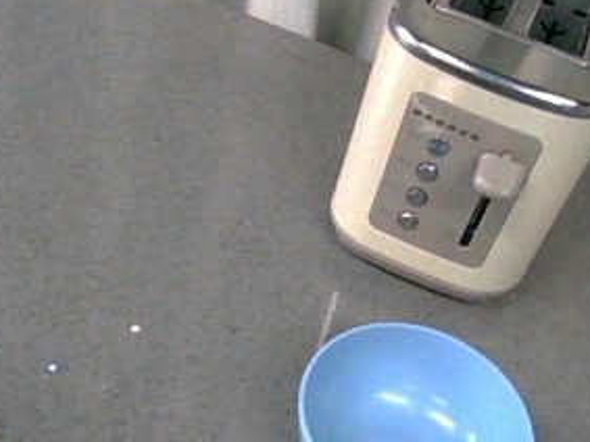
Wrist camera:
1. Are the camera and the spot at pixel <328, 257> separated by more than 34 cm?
Yes
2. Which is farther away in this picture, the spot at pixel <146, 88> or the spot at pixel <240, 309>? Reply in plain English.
The spot at pixel <146, 88> sits farther back.
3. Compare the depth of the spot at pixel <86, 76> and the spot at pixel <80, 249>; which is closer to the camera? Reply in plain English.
The spot at pixel <80, 249>.
